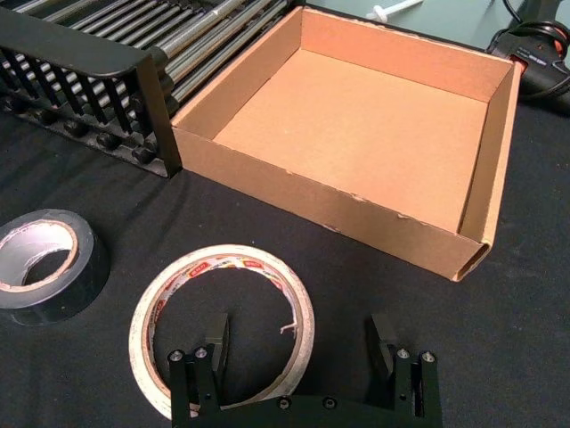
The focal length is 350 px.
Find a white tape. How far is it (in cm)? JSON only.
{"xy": [208, 259], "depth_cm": 20.4}
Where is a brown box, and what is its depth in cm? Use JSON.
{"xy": [370, 129], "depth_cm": 28.3}
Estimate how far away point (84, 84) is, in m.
0.22
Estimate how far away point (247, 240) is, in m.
0.22
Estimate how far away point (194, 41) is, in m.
0.23
